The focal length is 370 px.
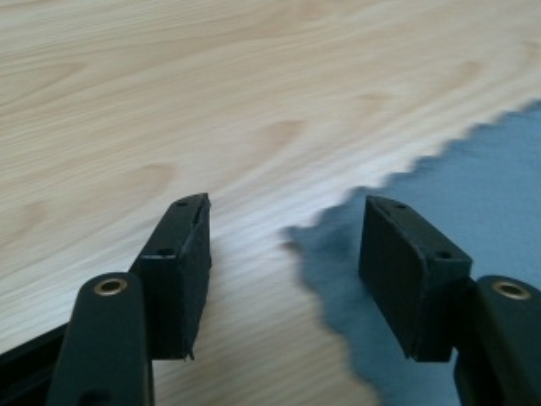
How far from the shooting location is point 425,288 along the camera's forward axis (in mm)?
71

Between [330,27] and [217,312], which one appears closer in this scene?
[217,312]

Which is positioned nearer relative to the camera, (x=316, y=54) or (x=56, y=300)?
(x=56, y=300)

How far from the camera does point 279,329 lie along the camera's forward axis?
0.102 metres

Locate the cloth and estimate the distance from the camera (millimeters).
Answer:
(502, 203), 126 millimeters

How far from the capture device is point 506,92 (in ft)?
0.499

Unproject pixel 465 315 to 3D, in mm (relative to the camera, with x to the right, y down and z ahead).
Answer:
(36, 21, 70)

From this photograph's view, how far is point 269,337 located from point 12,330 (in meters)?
0.071

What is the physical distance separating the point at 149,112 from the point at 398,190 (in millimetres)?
94

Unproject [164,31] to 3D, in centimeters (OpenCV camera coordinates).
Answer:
(-4.7, -7.6, 15.9)

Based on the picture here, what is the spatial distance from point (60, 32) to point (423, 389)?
0.619ft

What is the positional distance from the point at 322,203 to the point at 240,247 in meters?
0.031

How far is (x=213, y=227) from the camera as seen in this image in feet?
0.377

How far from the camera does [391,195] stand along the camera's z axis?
0.410 feet

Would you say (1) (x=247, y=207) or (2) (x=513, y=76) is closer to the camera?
(1) (x=247, y=207)

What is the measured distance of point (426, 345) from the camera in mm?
74

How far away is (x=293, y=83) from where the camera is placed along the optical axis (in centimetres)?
14.8

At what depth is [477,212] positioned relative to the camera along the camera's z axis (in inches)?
4.88
